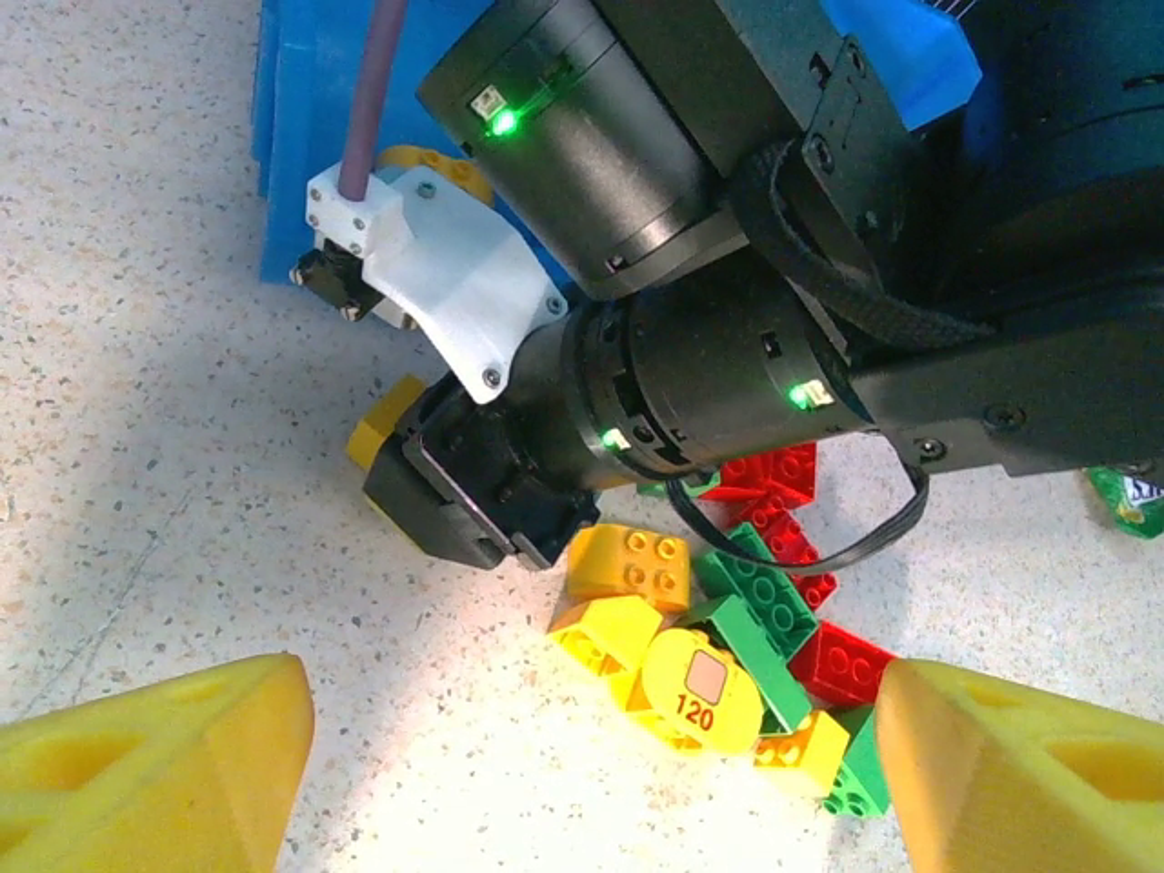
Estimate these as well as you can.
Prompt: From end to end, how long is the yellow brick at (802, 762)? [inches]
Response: That's around 1.6 inches.

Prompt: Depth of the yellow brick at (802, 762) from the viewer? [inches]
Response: Close to 12.2 inches.

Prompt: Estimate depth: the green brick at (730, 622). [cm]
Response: Roughly 31.9 centimeters.

